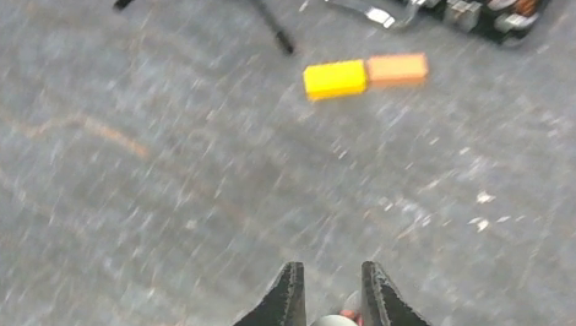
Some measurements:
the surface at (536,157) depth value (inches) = 16
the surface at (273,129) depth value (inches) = 18
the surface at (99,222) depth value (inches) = 16
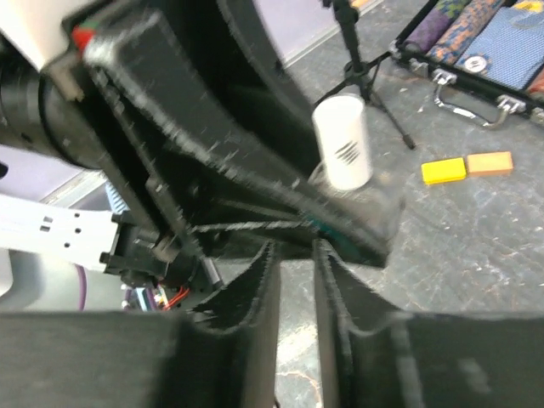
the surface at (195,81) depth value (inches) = 4
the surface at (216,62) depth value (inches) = 5
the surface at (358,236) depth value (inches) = 5
